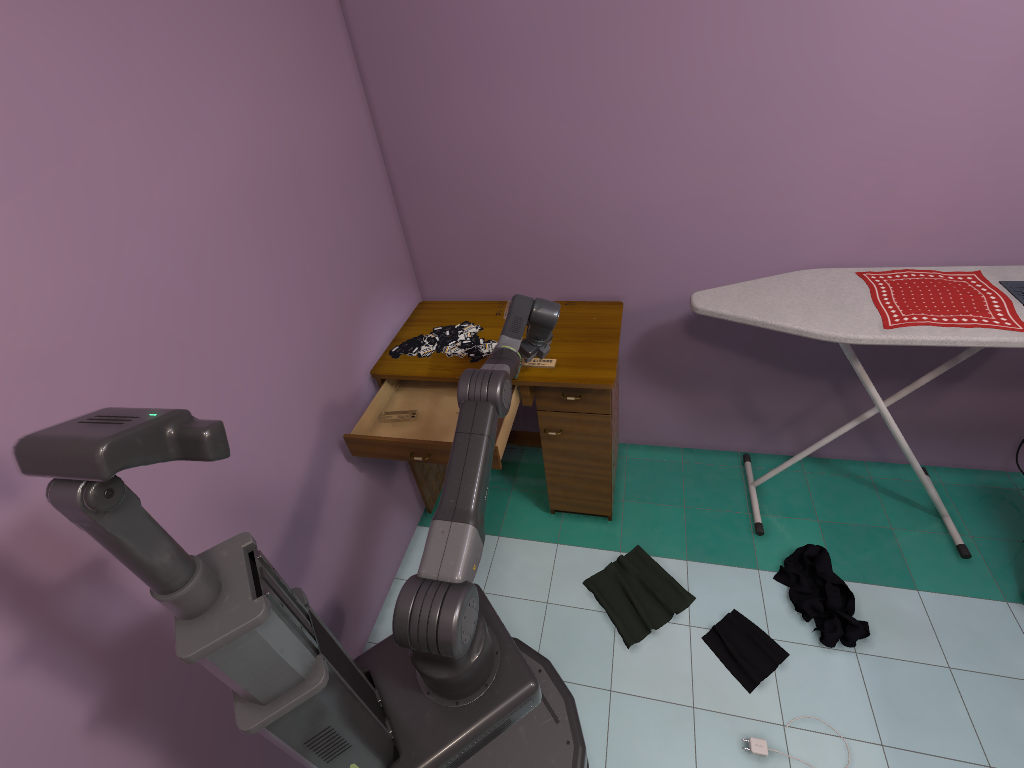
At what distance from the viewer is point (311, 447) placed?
1341 millimetres

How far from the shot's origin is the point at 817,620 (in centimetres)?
153.7

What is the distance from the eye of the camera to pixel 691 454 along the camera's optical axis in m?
2.121

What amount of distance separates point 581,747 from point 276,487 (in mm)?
968

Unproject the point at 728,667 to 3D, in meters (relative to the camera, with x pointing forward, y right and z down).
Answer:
(1.469, 0.652, 0.853)

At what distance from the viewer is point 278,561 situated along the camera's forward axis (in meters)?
1.235

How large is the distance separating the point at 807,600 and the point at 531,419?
122.3 centimetres

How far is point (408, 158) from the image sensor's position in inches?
63.39

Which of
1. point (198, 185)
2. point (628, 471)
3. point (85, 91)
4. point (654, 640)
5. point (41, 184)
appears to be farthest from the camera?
point (628, 471)

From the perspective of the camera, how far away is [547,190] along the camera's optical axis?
1575mm

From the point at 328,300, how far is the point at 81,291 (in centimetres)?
63.6

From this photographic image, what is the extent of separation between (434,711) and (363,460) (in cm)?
86.3

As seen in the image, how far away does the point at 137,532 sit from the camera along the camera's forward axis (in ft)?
1.557

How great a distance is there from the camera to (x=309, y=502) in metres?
1.343

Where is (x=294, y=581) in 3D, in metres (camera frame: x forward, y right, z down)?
(1.297, -0.578, 0.525)

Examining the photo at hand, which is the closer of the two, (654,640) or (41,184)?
(41,184)

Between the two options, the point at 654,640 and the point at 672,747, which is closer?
the point at 672,747

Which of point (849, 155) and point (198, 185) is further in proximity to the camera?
point (849, 155)

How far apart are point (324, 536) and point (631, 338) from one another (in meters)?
1.254

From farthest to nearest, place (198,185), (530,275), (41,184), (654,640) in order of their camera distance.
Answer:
(530,275), (654,640), (198,185), (41,184)

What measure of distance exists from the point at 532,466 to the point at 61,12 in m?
1.887

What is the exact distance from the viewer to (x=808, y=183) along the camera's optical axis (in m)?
1.396

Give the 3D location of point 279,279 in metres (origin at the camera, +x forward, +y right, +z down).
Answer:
(1.195, -0.569, -0.256)
